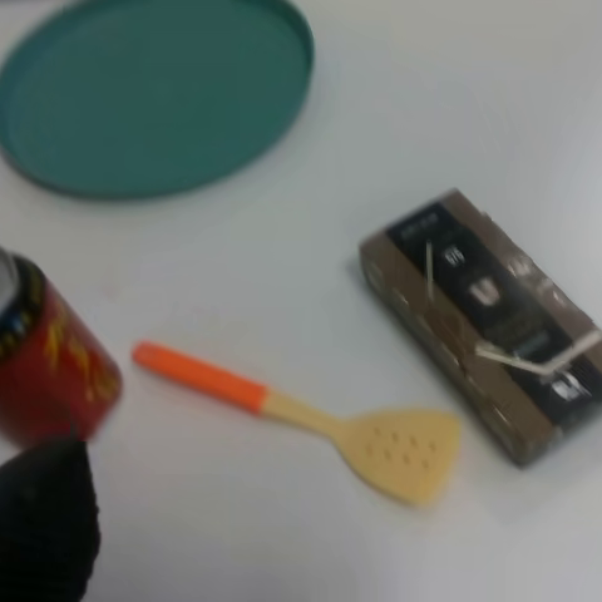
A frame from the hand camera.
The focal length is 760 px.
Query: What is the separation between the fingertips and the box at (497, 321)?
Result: 26.6 cm
